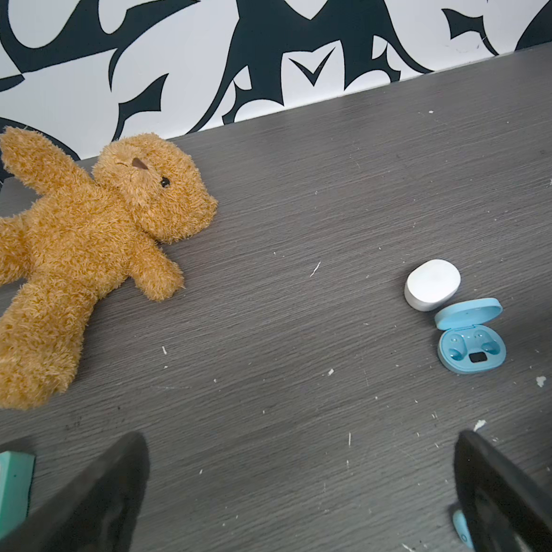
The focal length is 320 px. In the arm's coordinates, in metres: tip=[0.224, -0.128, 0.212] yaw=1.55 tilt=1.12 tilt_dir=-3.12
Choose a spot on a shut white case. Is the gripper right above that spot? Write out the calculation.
Shut white case: pixel (430, 285)
Spot straight below the gripper: (314, 501)
Gap right in the image ≈ 0.128 m
Gap up in the image ≈ 0.171 m
Image right, in the arm's axes = (cos(yaw), sin(yaw)) = (cos(1.55), sin(1.55)) = (0.021, 1.000)
Image up, in the arm's axes = (-sin(yaw), cos(yaw)) = (-1.000, 0.021)
Move = gap right × image right + gap up × image up = 0.128 × (0.021, 1.000) + 0.171 × (-1.000, 0.021) = (-0.168, 0.132) m
New position = tip + move = (0.224, -0.128) + (-0.168, 0.132) = (0.056, 0.004) m
Distance to move = √((-0.168)² + 0.132²) = 0.214 m
Lined up (within 0.02 m)? 0.214 ≥ 0.02, so no
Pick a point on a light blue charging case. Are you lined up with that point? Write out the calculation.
Light blue charging case: pixel (469, 343)
Spot straight below the gripper: (314, 501)
Gap right in the image ≈ 0.153 m
Gap up in the image ≈ 0.114 m
Image right, in the arm's axes = (cos(yaw), sin(yaw)) = (cos(1.55), sin(1.55)) = (0.021, 1.000)
Image up, in the arm's axes = (-sin(yaw), cos(yaw)) = (-1.000, 0.021)
Move = gap right × image right + gap up × image up = 0.153 × (0.021, 1.000) + 0.114 × (-1.000, 0.021) = (-0.111, 0.155) m
New position = tip + move = (0.224, -0.128) + (-0.111, 0.155) = (0.113, 0.027) m
Distance to move = √((-0.111)² + 0.155²) = 0.191 m
Lined up (within 0.02 m)? 0.191 ≥ 0.02, so no
